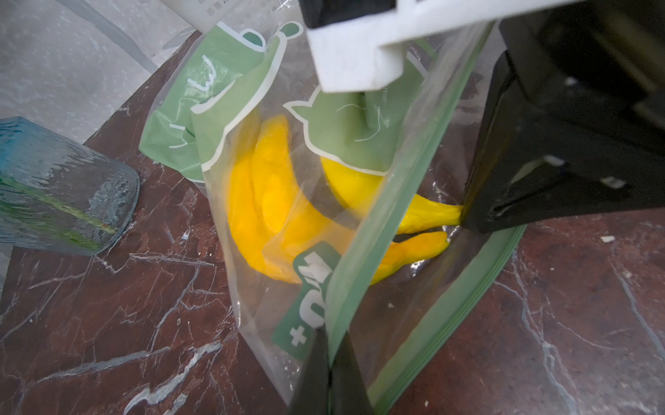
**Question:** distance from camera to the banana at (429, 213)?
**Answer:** Approximately 5.3 inches.

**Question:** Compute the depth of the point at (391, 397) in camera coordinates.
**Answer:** That's 5.2 inches.

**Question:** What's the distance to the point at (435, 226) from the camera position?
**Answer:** Approximately 5.4 inches.

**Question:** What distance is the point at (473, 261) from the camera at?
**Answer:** Its depth is about 5.4 inches.

